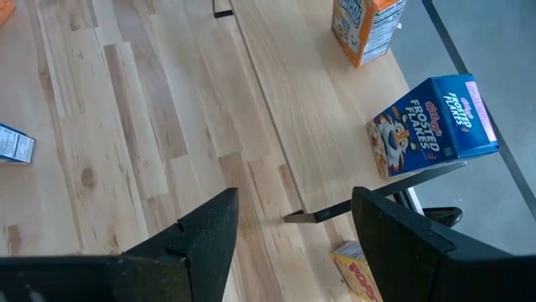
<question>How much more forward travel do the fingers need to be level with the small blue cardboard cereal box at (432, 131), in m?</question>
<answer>0.13m.</answer>
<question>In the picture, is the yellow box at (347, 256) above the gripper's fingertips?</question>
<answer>No.</answer>
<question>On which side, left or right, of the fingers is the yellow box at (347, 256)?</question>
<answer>Right.</answer>
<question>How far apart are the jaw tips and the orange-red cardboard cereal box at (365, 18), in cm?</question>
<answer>25cm.</answer>
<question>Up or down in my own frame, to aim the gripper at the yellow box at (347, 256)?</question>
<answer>Down.</answer>
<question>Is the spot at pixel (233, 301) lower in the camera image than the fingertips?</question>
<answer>Yes.</answer>
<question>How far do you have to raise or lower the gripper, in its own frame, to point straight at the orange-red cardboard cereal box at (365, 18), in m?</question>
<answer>0.09m up.</answer>
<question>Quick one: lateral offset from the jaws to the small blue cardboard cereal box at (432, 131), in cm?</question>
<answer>13cm right.</answer>
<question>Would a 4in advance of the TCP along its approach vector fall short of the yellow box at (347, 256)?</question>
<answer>Yes.</answer>
